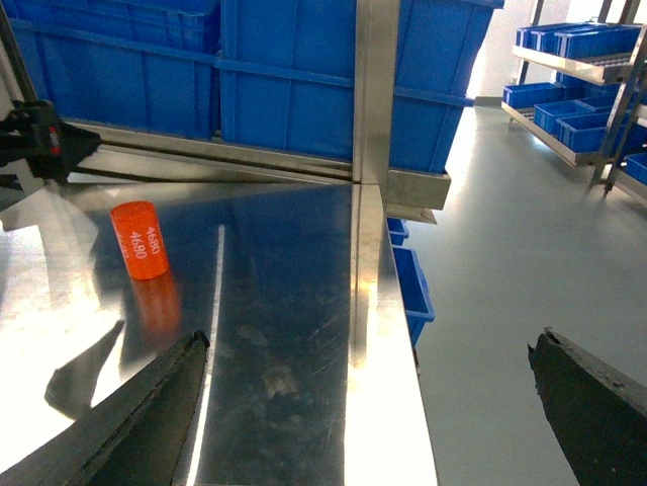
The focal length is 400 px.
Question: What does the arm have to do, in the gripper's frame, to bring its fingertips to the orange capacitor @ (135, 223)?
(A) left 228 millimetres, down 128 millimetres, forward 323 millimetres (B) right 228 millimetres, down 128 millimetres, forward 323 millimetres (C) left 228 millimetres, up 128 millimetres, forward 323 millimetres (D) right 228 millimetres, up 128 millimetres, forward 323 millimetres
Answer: A

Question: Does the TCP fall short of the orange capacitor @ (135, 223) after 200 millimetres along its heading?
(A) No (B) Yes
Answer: B

